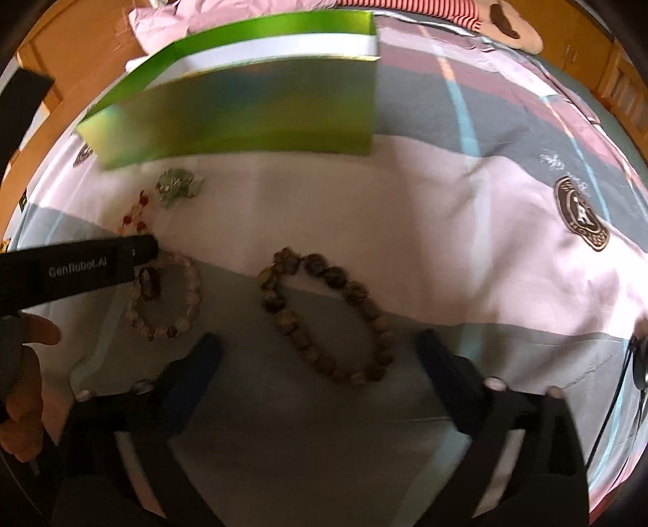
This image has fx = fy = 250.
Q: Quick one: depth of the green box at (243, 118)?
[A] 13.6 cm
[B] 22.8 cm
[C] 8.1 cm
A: [A]
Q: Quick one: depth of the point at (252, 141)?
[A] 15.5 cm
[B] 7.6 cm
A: [A]
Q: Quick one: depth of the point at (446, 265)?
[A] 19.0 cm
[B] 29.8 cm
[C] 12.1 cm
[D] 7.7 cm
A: [C]
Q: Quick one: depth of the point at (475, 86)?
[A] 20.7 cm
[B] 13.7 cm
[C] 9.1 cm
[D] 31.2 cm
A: [A]
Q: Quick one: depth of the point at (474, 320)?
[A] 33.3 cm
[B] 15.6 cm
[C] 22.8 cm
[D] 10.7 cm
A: [D]
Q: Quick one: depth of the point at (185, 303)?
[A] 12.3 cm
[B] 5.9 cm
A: [A]
